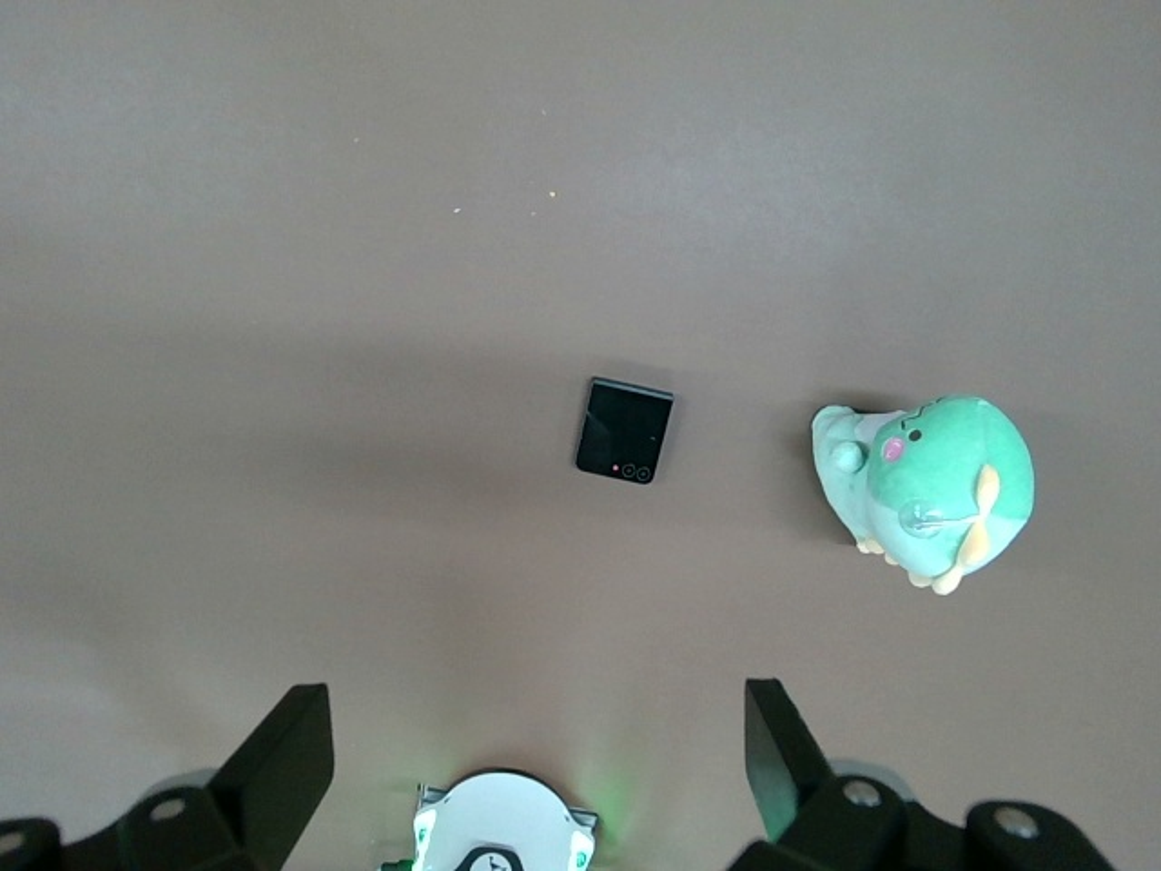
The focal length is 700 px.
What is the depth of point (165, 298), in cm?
61.7
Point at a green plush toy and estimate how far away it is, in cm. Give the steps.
Position in the image: (929, 485)
Endpoints: (918, 410), (935, 590)
Size in the image = √((935 - 918)² + (590 - 410)²) = 181 px
Actual size ≈ 12.3 cm
Distance from the camera = focal length × actual size / size in the image = 700 × 12.3 / 181 = 47.6 cm
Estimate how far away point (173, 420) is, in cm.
64.5
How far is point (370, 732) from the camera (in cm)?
71.9
